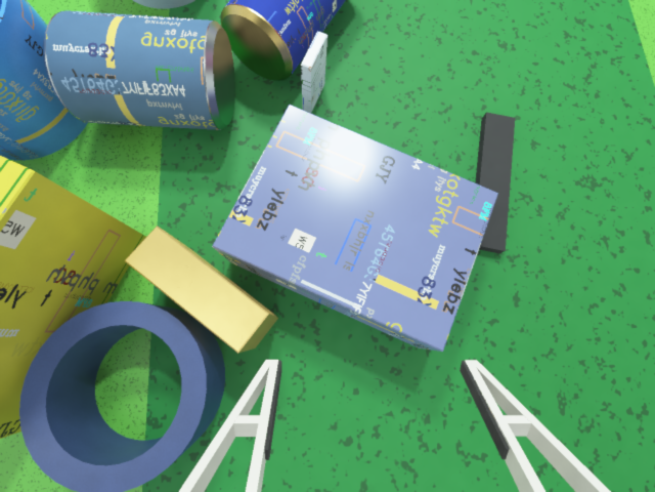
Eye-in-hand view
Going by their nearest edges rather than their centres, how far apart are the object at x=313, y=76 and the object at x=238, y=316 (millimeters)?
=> 149
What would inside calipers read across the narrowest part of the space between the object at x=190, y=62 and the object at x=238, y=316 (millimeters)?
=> 87
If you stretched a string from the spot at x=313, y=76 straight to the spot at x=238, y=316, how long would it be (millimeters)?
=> 184
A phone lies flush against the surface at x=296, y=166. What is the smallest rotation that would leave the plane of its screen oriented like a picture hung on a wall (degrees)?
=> 90
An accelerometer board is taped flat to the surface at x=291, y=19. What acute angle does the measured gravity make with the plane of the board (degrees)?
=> 45
